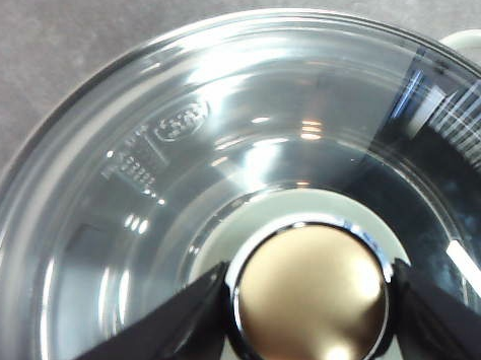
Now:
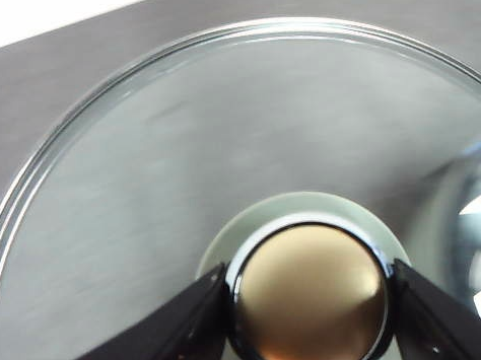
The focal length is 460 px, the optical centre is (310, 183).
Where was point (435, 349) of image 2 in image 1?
on the gripper
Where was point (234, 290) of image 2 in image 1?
moved
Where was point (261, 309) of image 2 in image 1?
moved
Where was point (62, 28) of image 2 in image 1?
out of view
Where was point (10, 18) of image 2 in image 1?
out of view
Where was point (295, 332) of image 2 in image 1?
moved
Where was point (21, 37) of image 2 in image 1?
out of view
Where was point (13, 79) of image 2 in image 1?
out of view
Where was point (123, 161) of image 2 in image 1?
out of view
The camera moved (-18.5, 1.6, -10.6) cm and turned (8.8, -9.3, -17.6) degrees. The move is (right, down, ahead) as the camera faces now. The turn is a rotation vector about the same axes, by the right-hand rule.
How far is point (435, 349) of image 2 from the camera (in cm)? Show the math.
Match in image 1: it moves with the camera, so can't triangulate
Estimated depth ~ 9.2 cm
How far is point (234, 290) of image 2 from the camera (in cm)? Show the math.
Match in image 1: it moved, so can't triangulate
Estimated depth ~ 11.3 cm
